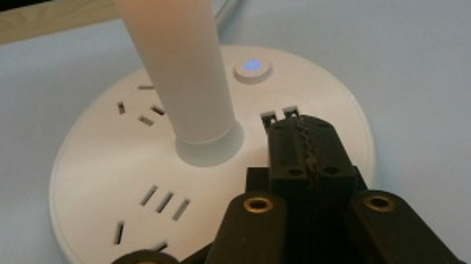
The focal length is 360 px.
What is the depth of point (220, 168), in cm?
12.0
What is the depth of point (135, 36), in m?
0.09
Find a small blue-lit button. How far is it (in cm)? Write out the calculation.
Pixel: (253, 68)
Opposite edges: (235, 70), (269, 70)
Size in pixels = 269 - 235 = 34 px
Real size ≈ 1.4 cm
Depth = focal length · real size / size in pixels = 360 · 1.4 / 34 = 14.8 cm
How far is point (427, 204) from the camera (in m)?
0.14
